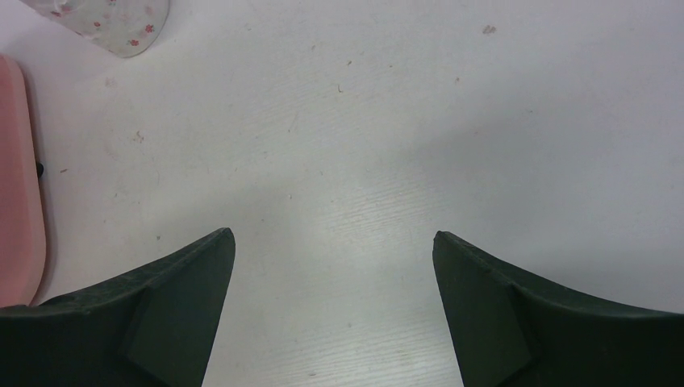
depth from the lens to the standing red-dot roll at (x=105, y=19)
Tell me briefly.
The depth of the standing red-dot roll at (x=105, y=19) is 381mm.
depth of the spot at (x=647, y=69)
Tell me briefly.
The depth of the spot at (x=647, y=69) is 271mm.
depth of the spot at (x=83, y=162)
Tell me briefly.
The depth of the spot at (x=83, y=162) is 440mm.
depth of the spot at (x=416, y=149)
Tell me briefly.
The depth of the spot at (x=416, y=149) is 317mm.
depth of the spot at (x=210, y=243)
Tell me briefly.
The depth of the spot at (x=210, y=243) is 121mm.
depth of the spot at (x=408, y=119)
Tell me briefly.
The depth of the spot at (x=408, y=119) is 323mm.
